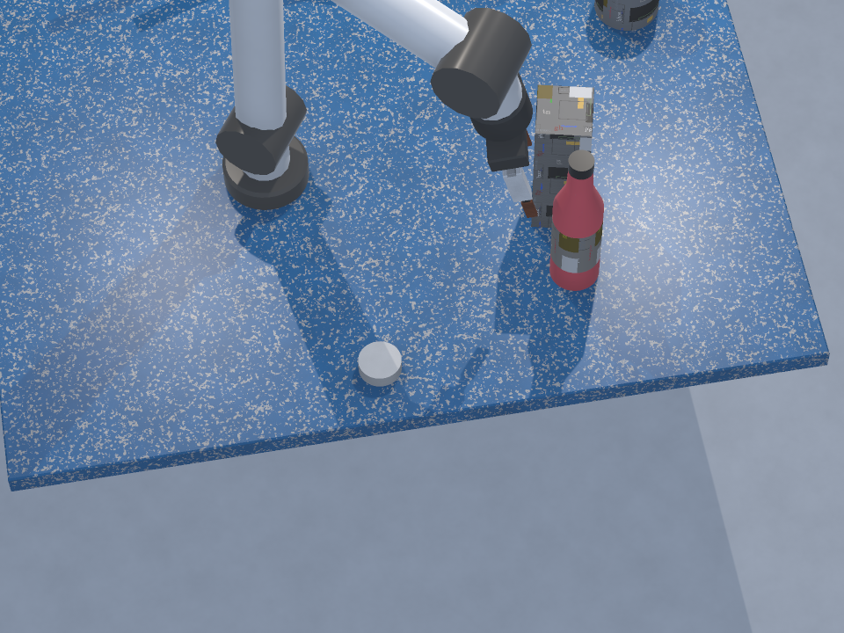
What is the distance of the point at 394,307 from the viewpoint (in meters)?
3.292

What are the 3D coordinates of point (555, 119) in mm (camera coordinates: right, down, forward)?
(155, -230, 3194)

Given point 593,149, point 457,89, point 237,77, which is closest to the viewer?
point 457,89

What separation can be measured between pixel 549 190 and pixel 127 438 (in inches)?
22.98

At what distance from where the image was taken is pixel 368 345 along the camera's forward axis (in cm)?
324.2

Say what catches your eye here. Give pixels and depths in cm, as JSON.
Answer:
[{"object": "bottle", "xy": [577, 227], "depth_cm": 318.3}, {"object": "cap", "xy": [380, 363], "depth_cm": 322.9}]

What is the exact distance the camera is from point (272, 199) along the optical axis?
3.345 m

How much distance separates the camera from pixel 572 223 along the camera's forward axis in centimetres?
318.1

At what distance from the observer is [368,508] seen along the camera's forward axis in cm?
400.6

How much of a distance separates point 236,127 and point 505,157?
1.341 ft

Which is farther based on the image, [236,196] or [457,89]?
[236,196]

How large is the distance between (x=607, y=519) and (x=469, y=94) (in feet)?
4.054

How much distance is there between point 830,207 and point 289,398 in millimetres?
1342

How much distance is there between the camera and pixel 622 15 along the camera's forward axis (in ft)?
11.398

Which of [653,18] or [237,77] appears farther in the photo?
[653,18]

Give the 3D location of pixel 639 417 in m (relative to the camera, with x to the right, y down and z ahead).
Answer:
(0.324, 0.150, 4.081)

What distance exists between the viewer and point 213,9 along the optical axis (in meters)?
3.533

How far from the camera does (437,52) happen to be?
114.22 inches
